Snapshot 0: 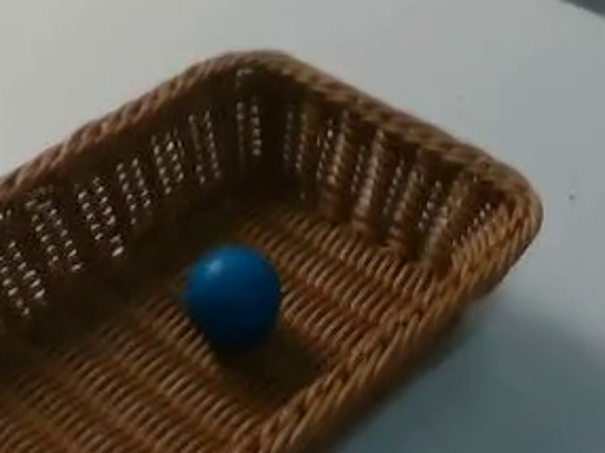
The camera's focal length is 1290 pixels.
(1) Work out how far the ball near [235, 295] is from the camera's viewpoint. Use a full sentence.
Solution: In this image, the depth of the ball near [235, 295] is roughly 54.7 centimeters.
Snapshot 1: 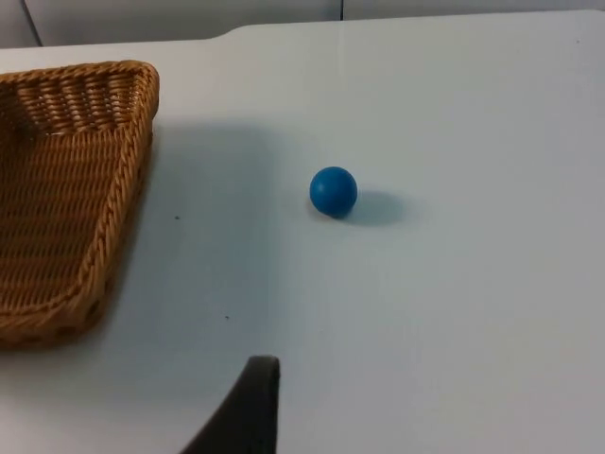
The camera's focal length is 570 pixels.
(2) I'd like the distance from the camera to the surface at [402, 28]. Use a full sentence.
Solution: The estimated depth of the surface at [402, 28] from the camera is 72.4 centimeters.
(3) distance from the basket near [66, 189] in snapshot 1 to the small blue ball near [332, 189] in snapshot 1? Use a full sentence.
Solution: The vector from the basket near [66, 189] in snapshot 1 to the small blue ball near [332, 189] in snapshot 1 has a length of 25.1 centimeters.
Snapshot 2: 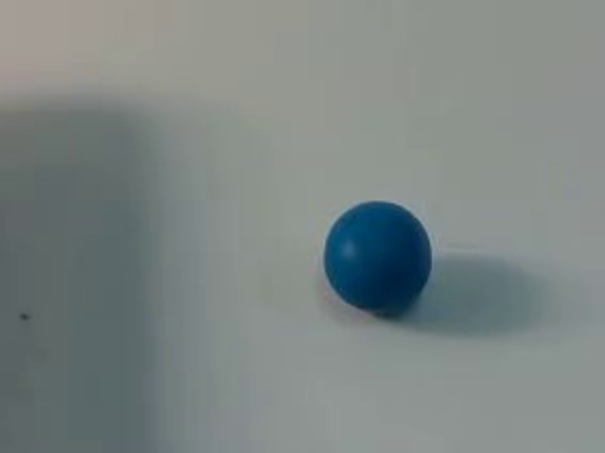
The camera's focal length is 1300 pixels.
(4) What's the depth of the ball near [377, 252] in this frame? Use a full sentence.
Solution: From the viewpoint of this photo, the ball near [377, 252] is 49.0 centimeters away.
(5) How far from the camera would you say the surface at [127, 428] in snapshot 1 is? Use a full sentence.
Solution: By my estimate, the surface at [127, 428] in snapshot 1 is 39.8 centimeters from the camera.
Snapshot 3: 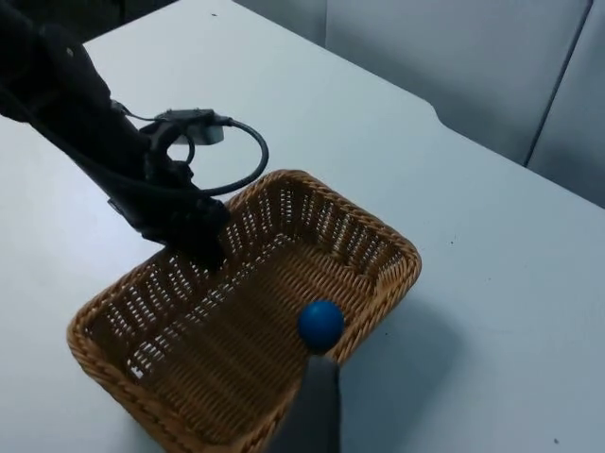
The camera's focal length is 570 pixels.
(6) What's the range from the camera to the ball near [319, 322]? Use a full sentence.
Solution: Looking through the camera, the ball near [319, 322] is about 53.7 centimeters away.
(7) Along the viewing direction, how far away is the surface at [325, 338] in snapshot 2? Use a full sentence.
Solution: Seen from the camera, the surface at [325, 338] in snapshot 2 lies at a depth of 51.1 centimeters.
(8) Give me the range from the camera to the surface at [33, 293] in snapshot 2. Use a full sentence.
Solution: From where the picture was taken, the surface at [33, 293] in snapshot 2 is about 53.3 centimeters away.
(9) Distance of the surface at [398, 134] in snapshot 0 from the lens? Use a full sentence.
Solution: By my estimate, the surface at [398, 134] in snapshot 0 is 61.2 centimeters from the camera.
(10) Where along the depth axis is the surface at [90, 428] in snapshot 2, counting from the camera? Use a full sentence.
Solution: The z-distance from the camera to the surface at [90, 428] in snapshot 2 is 48.1 centimeters.
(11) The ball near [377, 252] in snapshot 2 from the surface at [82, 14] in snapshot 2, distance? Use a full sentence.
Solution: The direct distance between the ball near [377, 252] in snapshot 2 and the surface at [82, 14] in snapshot 2 works out to 25.8 centimeters.
